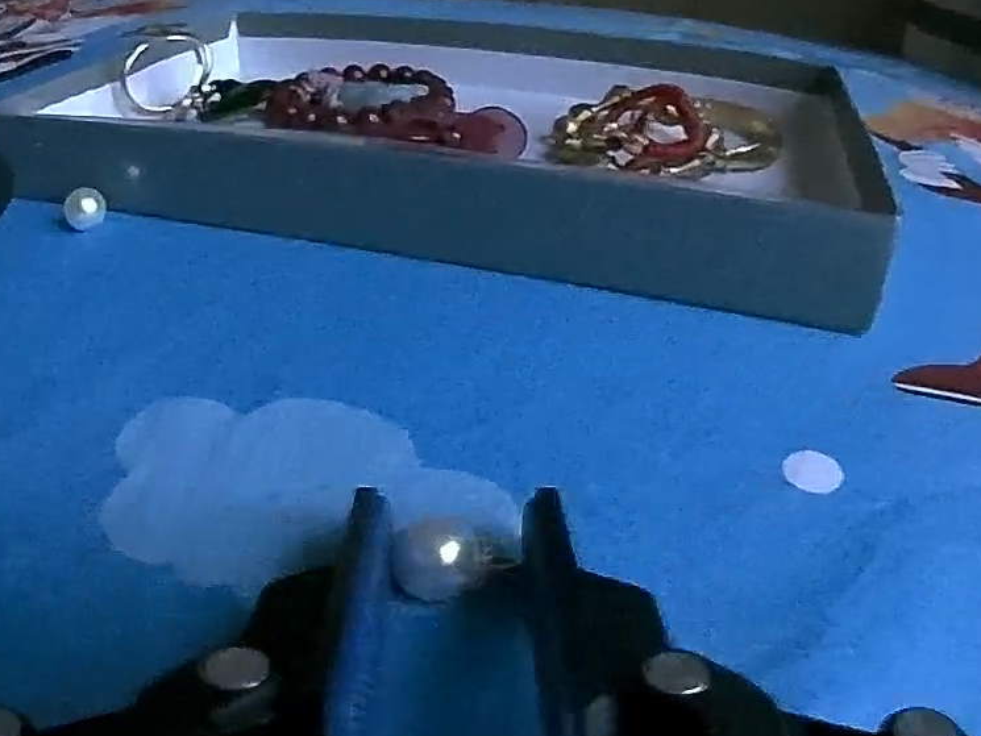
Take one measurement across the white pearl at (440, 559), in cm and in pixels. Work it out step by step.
True span ≈ 1.3 cm
Edges: (420, 520), (457, 593)
Apparent span = √((457 - 420)² + (593 - 520)²) = 82 px
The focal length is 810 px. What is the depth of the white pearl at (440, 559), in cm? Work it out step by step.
Distance from the camera = focal length × true span / apparent span = 810 × 1.3 / 82 = 12.8 cm
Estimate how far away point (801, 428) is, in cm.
16.1
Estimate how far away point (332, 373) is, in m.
0.18
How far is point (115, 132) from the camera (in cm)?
23.5
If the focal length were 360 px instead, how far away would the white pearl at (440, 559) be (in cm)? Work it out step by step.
Distance from the camera = focal length × true span / apparent span = 360 × 1.3 / 82 = 5.7 cm
